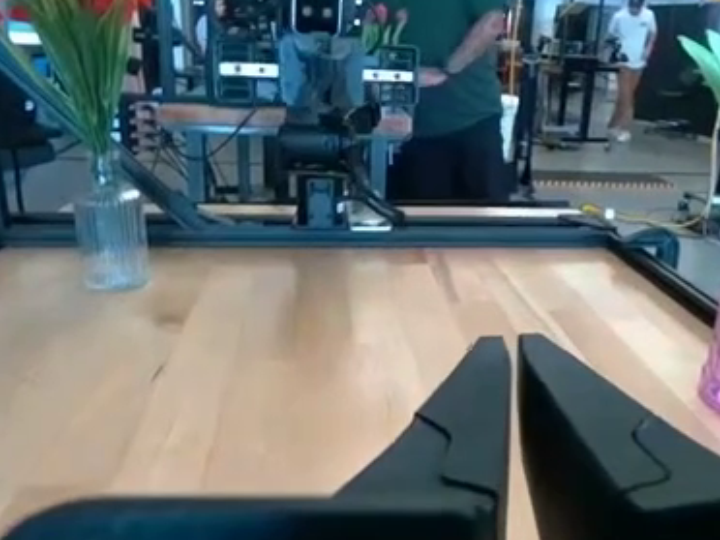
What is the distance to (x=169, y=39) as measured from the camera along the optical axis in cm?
204.1

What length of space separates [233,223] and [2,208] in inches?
9.72

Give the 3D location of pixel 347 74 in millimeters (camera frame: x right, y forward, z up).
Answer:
(-9, 566, 176)

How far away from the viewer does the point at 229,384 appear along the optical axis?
0.47 meters

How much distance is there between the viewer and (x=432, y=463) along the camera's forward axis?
0.206 ft

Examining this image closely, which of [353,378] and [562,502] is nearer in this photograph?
[562,502]

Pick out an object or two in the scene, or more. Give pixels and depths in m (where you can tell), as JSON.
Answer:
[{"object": "person", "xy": [442, 33], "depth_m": 1.911}, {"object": "clear vase", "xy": [113, 235]}]

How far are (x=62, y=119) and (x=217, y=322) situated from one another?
24.9 centimetres

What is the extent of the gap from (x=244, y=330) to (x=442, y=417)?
0.49 meters

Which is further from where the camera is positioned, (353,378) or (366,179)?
(366,179)

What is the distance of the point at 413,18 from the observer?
1911mm

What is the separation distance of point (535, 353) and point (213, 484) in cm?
31.3

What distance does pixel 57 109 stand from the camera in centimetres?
62.5

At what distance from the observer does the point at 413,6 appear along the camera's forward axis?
1.90 m

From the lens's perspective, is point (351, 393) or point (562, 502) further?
point (351, 393)

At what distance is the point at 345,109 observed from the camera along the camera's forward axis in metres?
0.71

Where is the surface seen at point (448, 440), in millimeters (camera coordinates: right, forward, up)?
(10, 67, -18)

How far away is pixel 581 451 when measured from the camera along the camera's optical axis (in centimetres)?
6.3
